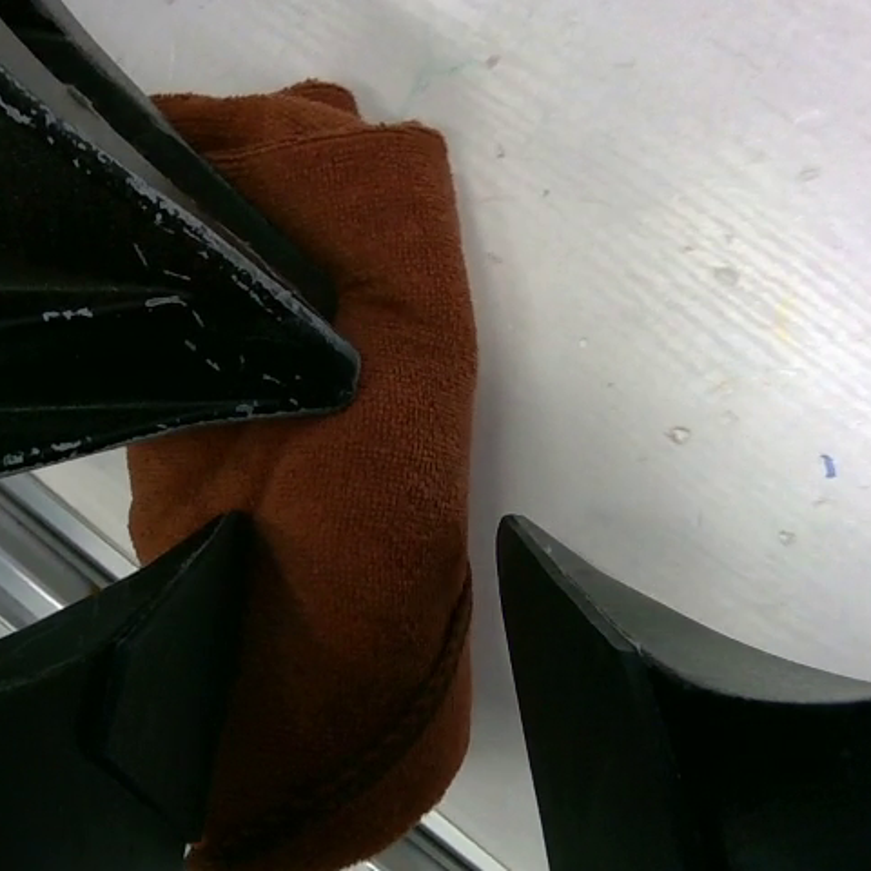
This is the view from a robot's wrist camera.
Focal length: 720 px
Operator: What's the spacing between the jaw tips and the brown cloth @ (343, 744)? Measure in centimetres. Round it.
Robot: About 4 cm
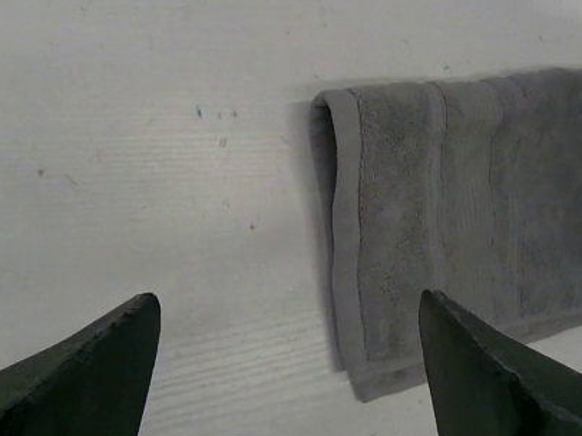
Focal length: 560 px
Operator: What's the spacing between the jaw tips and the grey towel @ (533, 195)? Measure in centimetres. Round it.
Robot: About 27 cm
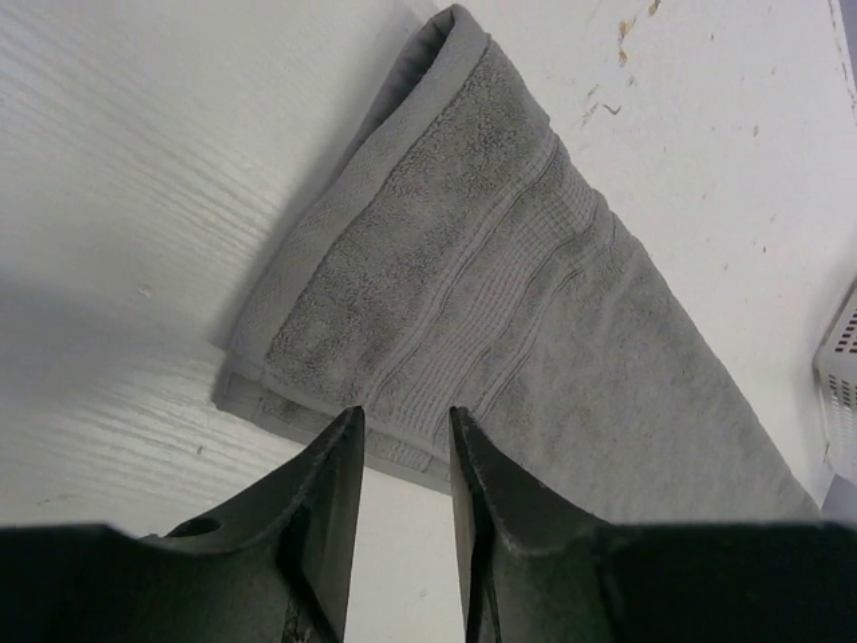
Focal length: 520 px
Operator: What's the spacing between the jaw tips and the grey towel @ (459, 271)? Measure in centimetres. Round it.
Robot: About 10 cm
